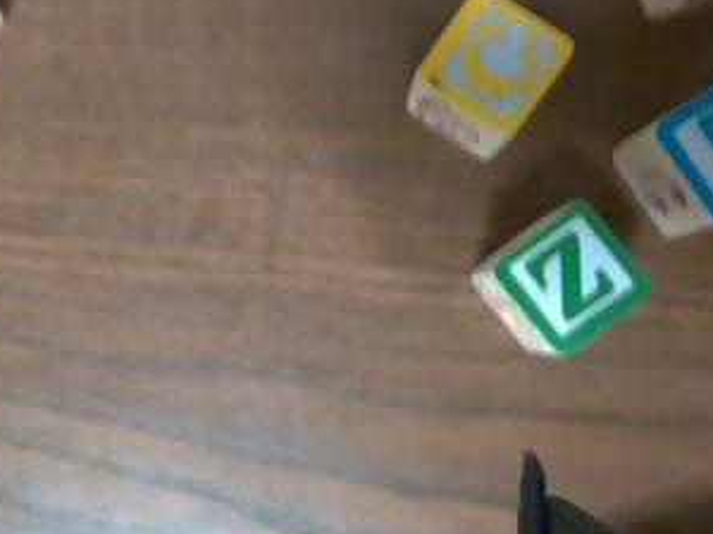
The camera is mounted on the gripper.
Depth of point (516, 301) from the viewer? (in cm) 21 centimeters
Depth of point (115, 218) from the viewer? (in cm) 23 centimeters
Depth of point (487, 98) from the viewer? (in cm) 21 centimeters
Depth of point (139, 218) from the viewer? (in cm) 23 centimeters
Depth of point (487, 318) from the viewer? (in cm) 24 centimeters
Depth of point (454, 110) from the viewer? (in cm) 21 centimeters
